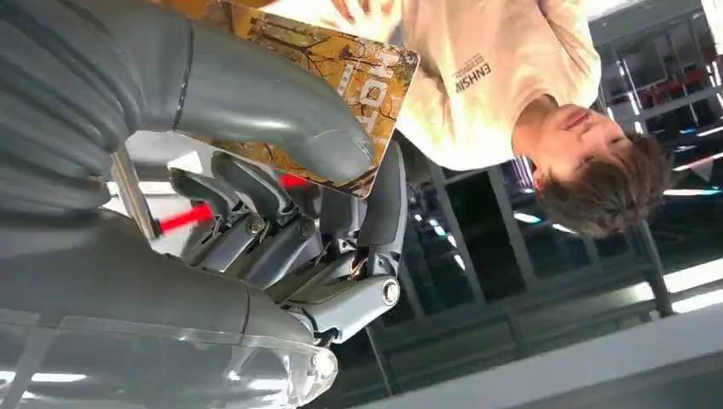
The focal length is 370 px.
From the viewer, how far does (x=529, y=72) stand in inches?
31.02

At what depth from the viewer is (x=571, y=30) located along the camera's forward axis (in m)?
0.801

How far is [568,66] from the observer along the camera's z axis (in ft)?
2.629
